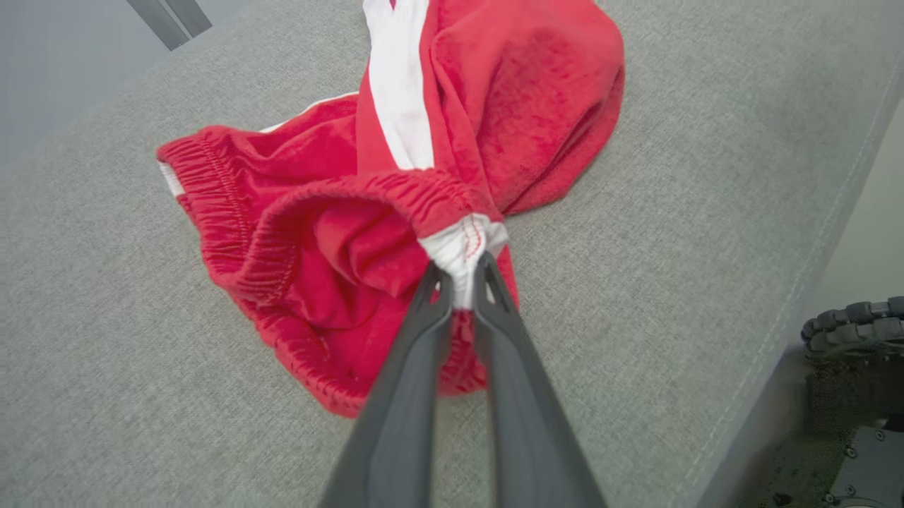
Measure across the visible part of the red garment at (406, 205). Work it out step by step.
Physical size ~ 19.4 cm
Edges: (250, 318), (622, 50)
Size in pixels = sqrt((622 - 250)**2 + (318 - 50)**2) = 458 px
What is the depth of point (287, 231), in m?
0.115
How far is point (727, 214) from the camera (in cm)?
16.5
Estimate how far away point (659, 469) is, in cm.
12.8
